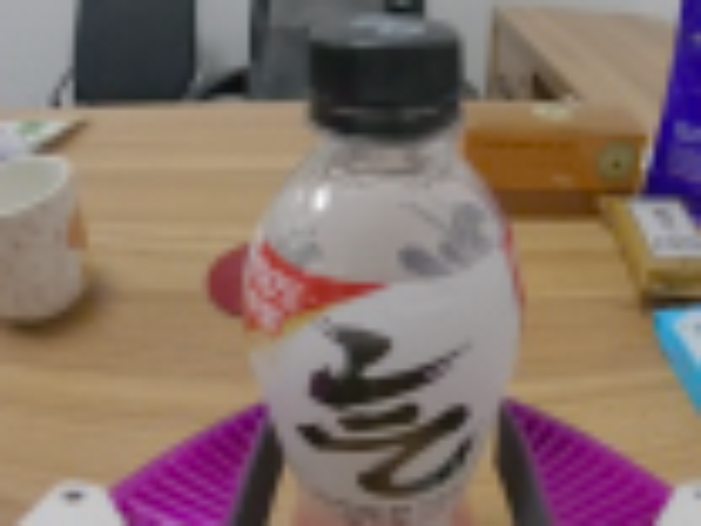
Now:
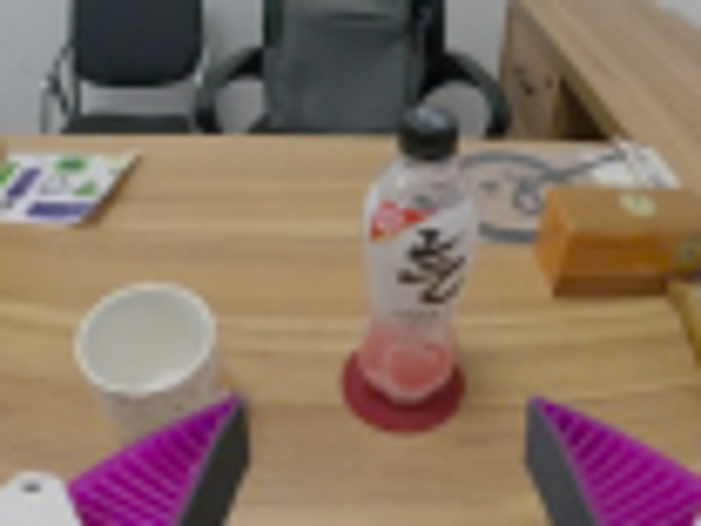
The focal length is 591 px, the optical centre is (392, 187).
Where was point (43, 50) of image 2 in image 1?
[47, 79]
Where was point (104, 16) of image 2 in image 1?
[103, 42]
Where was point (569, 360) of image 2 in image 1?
hidden
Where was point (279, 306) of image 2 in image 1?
[176, 218]
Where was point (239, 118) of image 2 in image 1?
hidden
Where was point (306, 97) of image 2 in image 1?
hidden
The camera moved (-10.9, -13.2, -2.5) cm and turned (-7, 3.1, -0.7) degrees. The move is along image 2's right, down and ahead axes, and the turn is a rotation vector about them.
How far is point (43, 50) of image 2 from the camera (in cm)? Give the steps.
Same point in image 1: (47, 79)
Lens distortion: too large to triangulate
Depth ≈ 165.7 cm
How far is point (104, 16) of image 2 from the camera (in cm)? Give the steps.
Same point in image 1: (103, 42)
Lens distortion: too large to triangulate
Depth ≈ 138.1 cm
